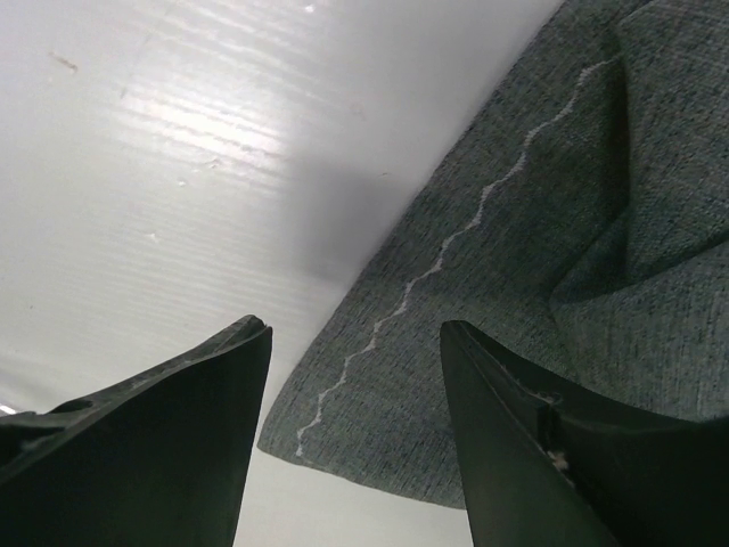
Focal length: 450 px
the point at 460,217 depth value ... 6.2 in
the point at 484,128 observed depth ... 5.6 in
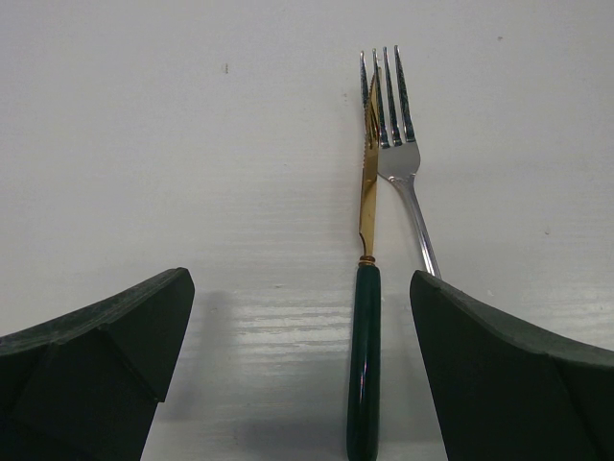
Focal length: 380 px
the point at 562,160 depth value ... 7.7 in
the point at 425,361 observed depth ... 5.1 in
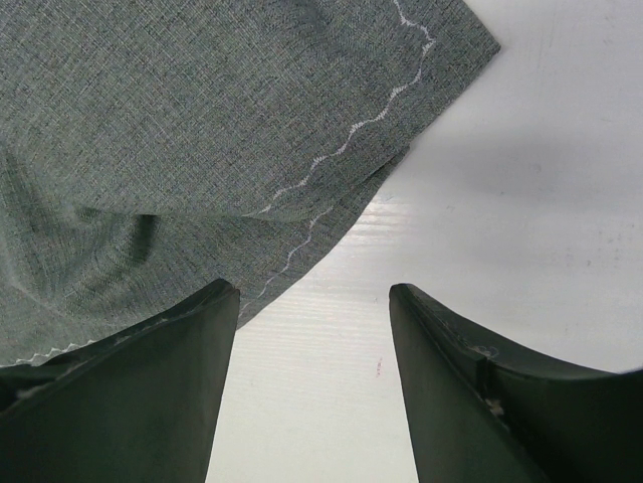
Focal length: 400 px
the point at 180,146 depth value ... 7.3 in
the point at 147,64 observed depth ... 6.7 in
